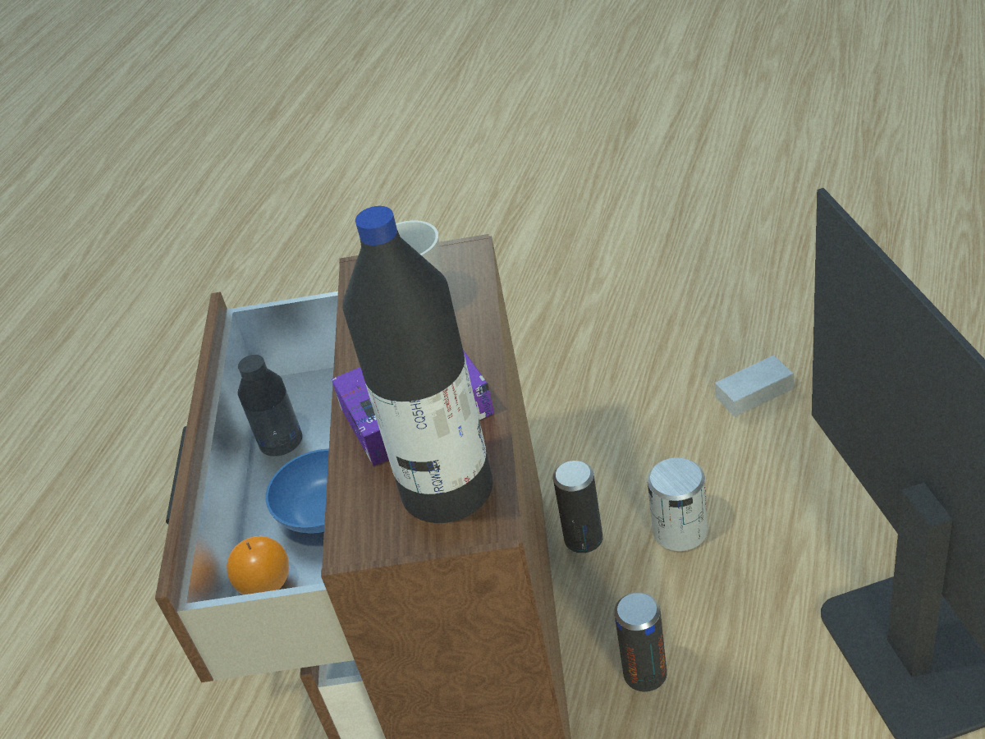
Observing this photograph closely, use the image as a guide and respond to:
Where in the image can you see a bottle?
(268, 407)

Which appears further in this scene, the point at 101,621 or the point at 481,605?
the point at 101,621

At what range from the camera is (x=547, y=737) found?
4.231ft

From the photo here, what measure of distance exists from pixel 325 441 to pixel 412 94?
1396mm

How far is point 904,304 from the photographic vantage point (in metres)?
1.211

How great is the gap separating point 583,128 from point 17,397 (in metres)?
1.180

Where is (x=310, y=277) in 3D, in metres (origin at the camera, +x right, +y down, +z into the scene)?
(-0.329, -0.166, 2.214)

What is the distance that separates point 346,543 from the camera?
1.116 meters

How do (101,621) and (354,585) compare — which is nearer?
(354,585)

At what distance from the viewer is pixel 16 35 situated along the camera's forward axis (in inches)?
126.88

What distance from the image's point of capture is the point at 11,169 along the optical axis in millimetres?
2688

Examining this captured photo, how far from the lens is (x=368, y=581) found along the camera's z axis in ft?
3.615

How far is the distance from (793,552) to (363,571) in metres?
0.718

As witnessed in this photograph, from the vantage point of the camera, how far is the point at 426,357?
38.91 inches

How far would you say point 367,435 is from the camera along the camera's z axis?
1157 millimetres

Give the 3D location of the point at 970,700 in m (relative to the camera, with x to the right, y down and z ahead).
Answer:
(0.544, 0.377, 1.391)

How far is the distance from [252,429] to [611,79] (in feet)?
4.730
